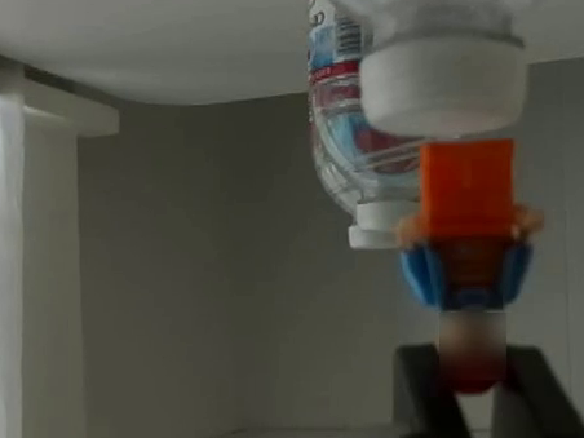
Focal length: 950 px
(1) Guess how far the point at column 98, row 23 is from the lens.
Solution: Approximately 74.5 cm.
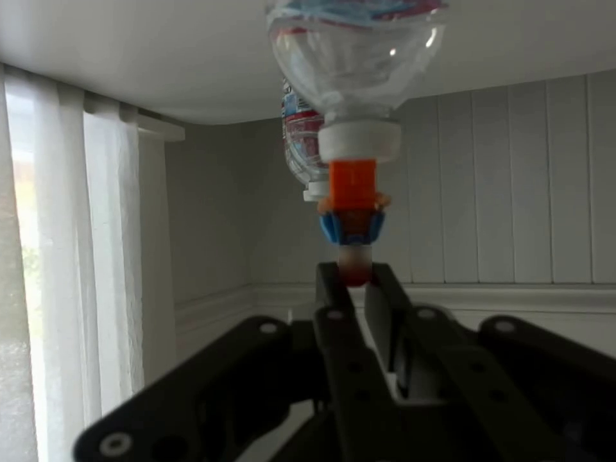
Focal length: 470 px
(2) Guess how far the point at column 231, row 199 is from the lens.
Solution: Approximately 129.8 cm.
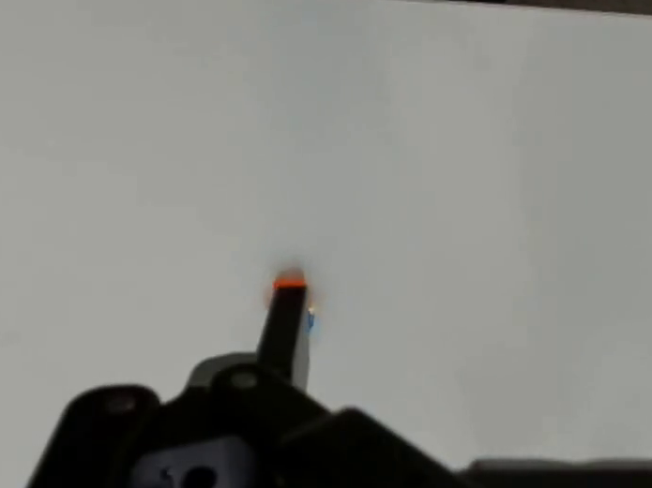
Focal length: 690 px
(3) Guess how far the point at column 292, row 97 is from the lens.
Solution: Approximately 34.6 cm.
